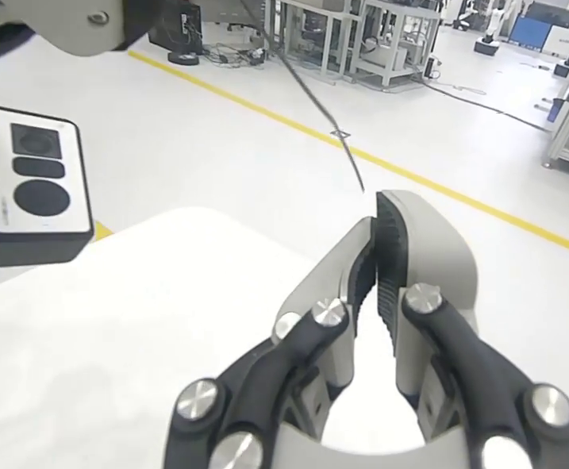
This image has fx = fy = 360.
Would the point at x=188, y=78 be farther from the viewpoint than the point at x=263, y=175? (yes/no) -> Yes
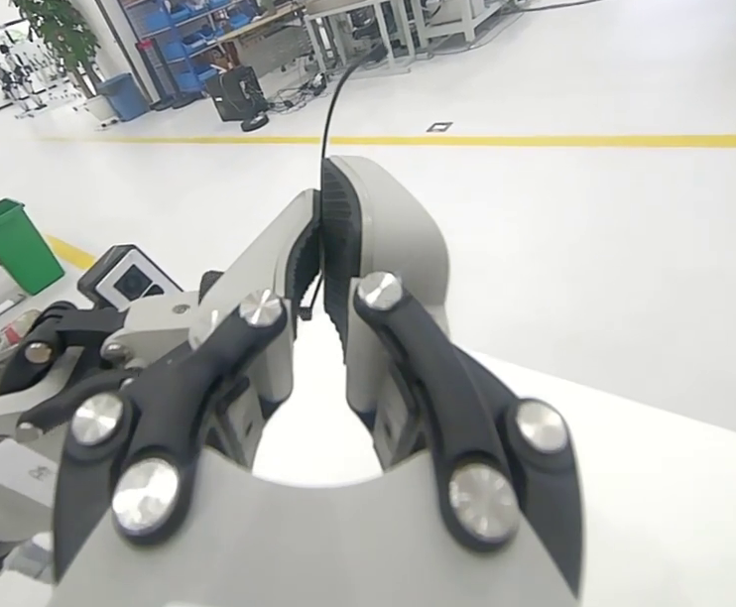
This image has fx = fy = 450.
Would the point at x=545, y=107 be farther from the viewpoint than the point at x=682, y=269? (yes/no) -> Yes
